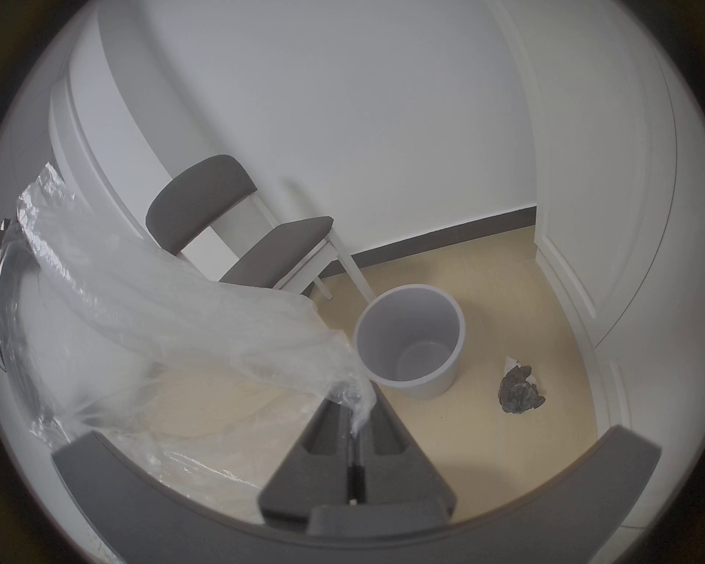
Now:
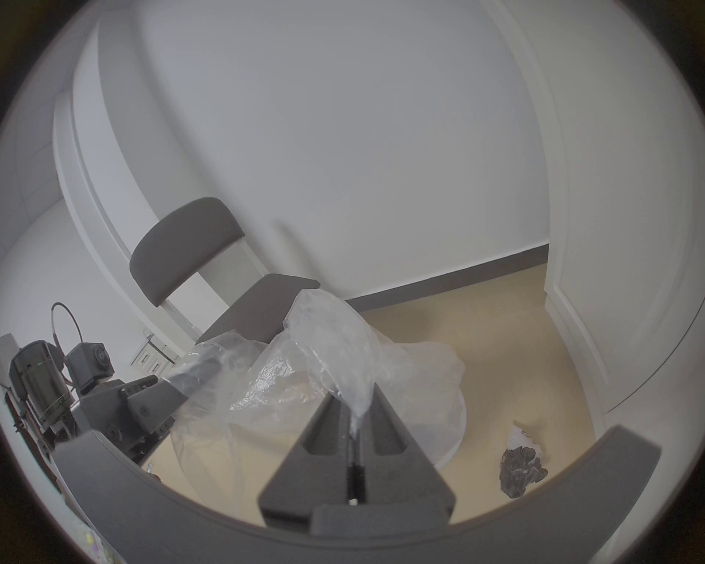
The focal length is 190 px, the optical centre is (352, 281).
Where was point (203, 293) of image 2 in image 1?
[214, 244]
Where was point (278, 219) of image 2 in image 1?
[286, 177]
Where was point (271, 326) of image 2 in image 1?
[292, 251]
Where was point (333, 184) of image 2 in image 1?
[340, 142]
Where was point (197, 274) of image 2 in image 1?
[209, 227]
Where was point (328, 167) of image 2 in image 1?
[335, 127]
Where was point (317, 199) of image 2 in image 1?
[324, 157]
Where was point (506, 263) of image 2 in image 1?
[501, 221]
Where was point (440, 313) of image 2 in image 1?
[438, 264]
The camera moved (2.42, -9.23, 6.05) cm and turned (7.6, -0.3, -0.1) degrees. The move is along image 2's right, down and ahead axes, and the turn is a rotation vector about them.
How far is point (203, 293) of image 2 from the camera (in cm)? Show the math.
Same point in image 1: (214, 244)
Lens distortion: too large to triangulate
Estimated depth ≈ 64.9 cm
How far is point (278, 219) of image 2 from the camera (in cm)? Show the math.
Same point in image 1: (286, 177)
Lens distortion: too large to triangulate
Estimated depth ≈ 71.1 cm
